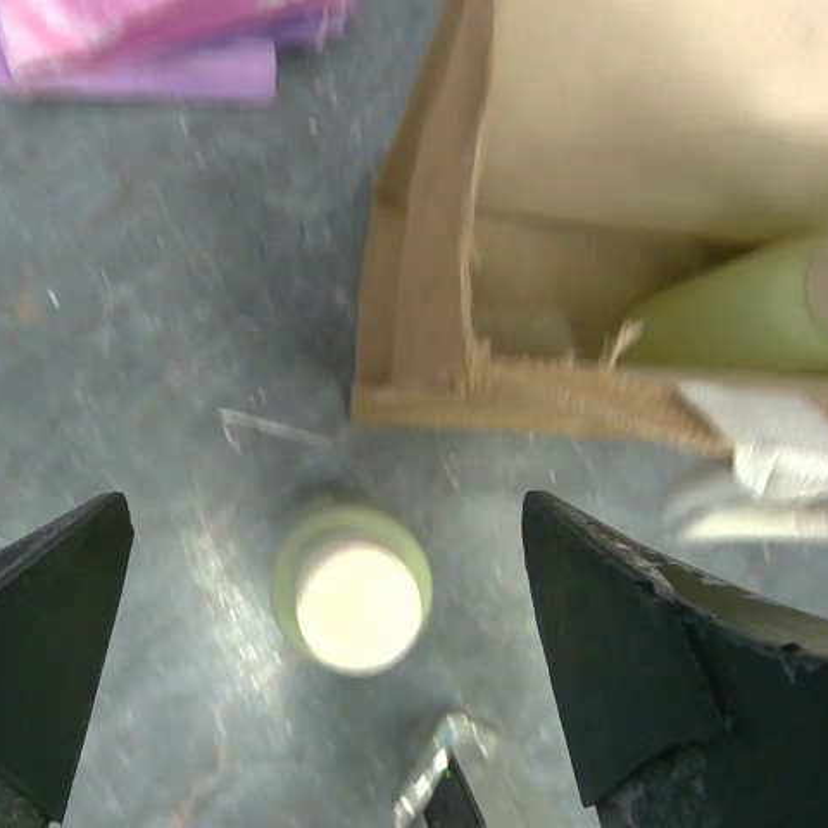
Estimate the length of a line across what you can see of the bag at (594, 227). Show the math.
Actual size ≈ 24.1 cm
Opposite edges: (370, 227), (809, 227)
Size in the image = 809 - 370 = 439 px
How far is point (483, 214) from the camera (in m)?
0.413
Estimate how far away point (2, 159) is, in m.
0.408
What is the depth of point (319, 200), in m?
0.417
